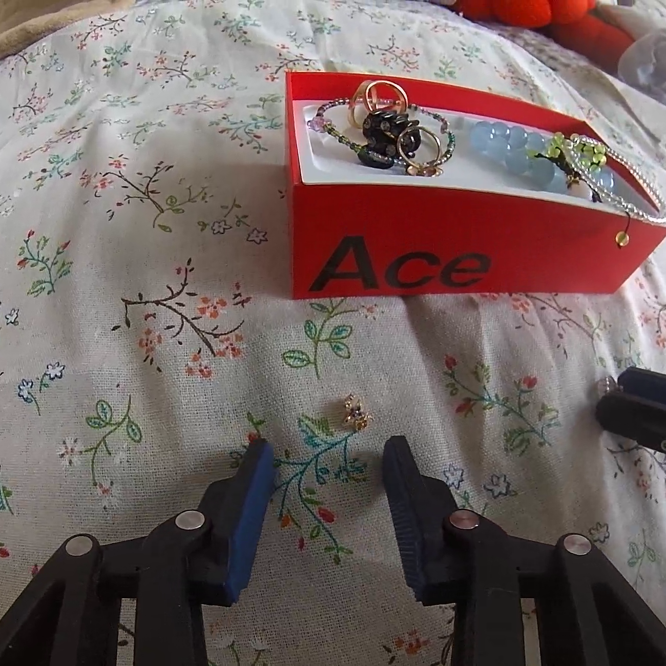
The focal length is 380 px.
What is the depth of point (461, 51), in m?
0.31
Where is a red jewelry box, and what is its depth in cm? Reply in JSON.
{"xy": [366, 236], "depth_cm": 12.1}
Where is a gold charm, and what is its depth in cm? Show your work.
Location: (357, 417)
Opposite edges: (345, 399), (363, 428)
Span in the image = √((363 - 345)² + (428 - 399)²) = 34 px
Real span ≈ 1.2 cm
Depth = focal length × real span / span in the image = 380 × 1.2 / 34 = 13.4 cm
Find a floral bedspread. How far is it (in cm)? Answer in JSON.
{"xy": [113, 329], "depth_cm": 13.1}
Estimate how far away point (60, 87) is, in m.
0.24
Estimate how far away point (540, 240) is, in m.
0.13
